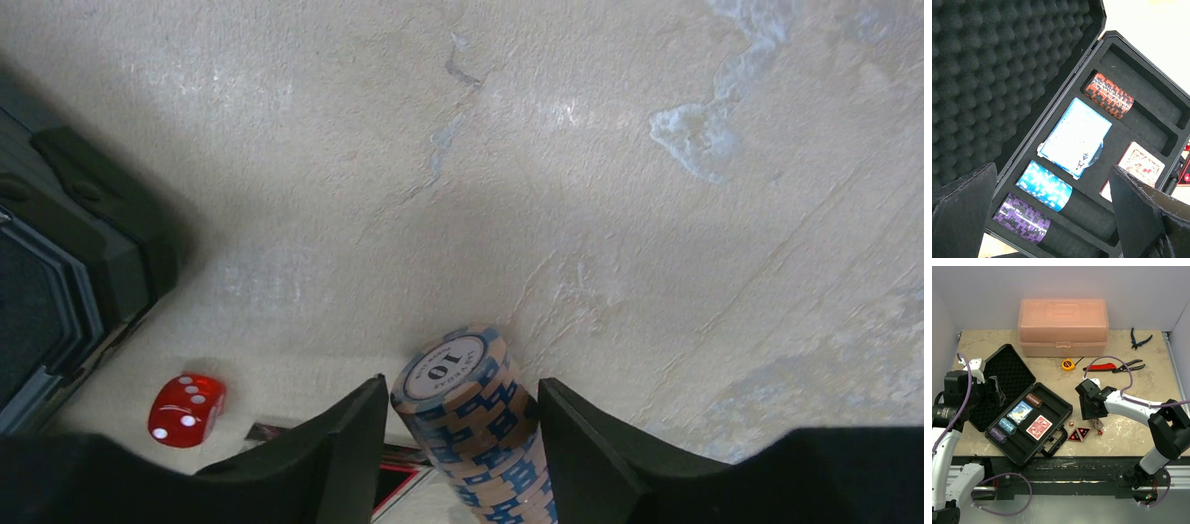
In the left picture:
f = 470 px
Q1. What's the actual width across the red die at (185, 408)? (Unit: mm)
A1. 20 millimetres

